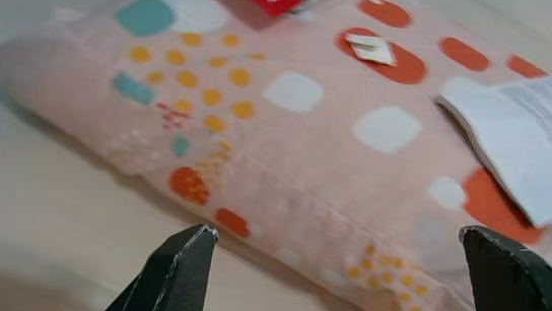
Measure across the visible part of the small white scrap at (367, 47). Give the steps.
Physical size ≈ 3.6 cm
Edges: (350, 44), (392, 52)
Size in the image = √((392 − 350)² + (52 − 44)²) = 43 px
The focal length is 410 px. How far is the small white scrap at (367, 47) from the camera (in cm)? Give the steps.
Distance from the camera = focal length × physical size / size in the image = 410 × 3.6 / 43 = 34.3 cm
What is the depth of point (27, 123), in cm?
38.7
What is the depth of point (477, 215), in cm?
27.3
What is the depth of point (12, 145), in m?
0.372
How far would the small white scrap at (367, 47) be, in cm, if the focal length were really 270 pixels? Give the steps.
Distance from the camera = focal length × physical size / size in the image = 270 × 3.6 / 43 = 22.6 cm
